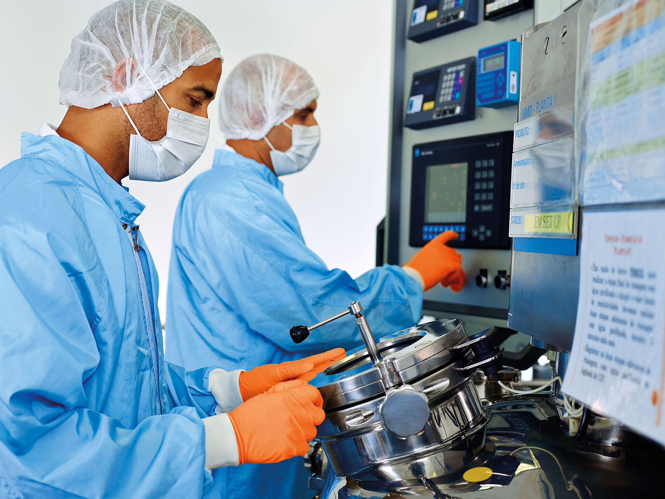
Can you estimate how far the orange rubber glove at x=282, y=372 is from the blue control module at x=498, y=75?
About 85cm
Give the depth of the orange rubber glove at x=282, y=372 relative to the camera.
About 138cm
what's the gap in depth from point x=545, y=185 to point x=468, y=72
About 89cm
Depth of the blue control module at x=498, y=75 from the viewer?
About 172cm
